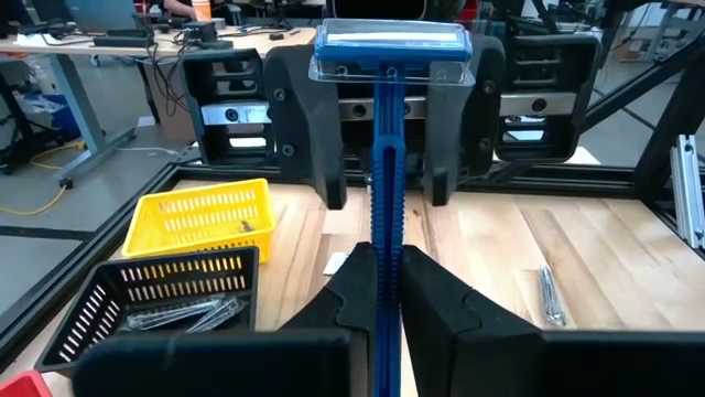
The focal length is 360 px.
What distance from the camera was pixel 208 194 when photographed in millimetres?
459

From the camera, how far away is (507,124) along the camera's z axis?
17.8cm

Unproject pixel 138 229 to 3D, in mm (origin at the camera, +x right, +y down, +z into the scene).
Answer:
(-240, 31, 391)

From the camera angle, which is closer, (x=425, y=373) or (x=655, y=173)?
(x=425, y=373)

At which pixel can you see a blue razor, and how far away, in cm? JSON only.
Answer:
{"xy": [388, 165], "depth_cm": 9.8}

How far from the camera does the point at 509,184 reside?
544 millimetres

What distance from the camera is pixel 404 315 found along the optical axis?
3.60 inches

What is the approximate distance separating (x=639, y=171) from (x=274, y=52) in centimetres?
59.4

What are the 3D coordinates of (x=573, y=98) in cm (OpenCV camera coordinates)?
(9.9, -4.7, 16.1)

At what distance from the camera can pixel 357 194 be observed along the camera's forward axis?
1.781 feet

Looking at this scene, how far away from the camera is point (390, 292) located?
3.94 inches

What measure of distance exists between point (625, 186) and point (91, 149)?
9.514ft

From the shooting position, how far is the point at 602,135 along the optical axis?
8.329 ft

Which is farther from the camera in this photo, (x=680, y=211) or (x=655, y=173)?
(x=655, y=173)

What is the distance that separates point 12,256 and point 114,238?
1.792 m

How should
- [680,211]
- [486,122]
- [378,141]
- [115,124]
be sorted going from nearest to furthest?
[378,141], [486,122], [680,211], [115,124]

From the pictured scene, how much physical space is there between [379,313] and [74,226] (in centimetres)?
225.7

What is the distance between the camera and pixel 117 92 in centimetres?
330.5
